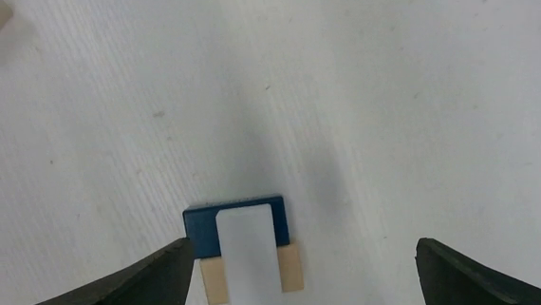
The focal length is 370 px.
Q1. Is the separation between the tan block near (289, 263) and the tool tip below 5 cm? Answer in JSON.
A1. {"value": false}

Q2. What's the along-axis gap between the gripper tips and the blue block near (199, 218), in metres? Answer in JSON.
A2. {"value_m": 0.043}

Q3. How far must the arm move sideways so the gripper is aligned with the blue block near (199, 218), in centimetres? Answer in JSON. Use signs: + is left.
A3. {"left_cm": 6.2}

